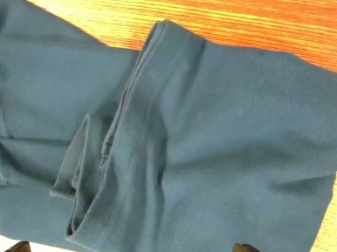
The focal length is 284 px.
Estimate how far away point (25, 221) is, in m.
0.277
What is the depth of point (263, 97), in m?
0.210
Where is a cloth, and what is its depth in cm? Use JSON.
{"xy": [228, 154], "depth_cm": 22.4}
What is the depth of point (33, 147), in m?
0.254
